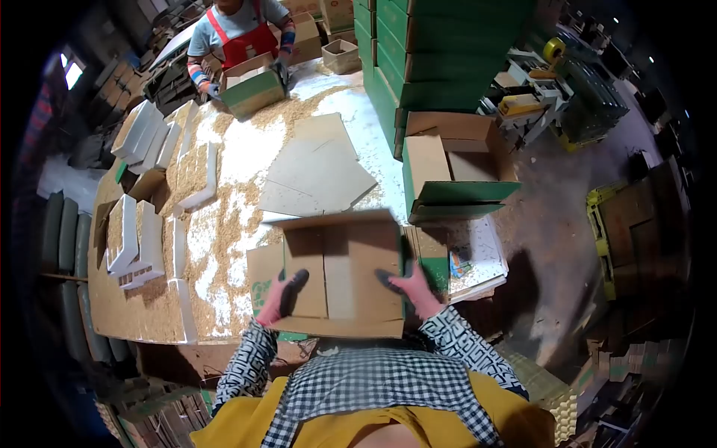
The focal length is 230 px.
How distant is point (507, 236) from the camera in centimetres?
139.1

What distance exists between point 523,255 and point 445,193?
1.294 m

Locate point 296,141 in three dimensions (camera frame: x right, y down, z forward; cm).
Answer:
(-23.6, -32.4, 76.7)

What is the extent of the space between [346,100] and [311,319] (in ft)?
2.666

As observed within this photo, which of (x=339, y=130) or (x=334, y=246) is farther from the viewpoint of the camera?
(x=339, y=130)

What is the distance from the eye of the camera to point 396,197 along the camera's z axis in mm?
715

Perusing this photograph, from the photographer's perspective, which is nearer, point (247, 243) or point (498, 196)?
point (498, 196)

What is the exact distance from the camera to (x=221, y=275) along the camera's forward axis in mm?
678

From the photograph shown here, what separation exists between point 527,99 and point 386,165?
989 millimetres

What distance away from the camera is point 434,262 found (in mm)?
629

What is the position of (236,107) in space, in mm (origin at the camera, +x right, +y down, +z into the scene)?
(-527, -525, 764)

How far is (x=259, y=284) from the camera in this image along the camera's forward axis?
0.596 metres

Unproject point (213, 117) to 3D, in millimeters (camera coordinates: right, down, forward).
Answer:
(-722, -551, 848)

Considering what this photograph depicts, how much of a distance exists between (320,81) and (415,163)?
0.677 metres

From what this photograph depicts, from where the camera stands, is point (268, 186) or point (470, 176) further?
point (268, 186)

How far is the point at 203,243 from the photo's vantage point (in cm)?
70.6

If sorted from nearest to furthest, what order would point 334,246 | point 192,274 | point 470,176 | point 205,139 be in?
point 334,246, point 470,176, point 192,274, point 205,139

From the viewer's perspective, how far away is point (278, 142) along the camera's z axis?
2.614 feet

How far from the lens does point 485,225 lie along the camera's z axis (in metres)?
0.683

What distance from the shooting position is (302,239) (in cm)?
46.1

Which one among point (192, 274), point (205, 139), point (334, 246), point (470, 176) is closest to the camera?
point (334, 246)

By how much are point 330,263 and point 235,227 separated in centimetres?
47.2

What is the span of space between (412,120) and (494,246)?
47.3 cm
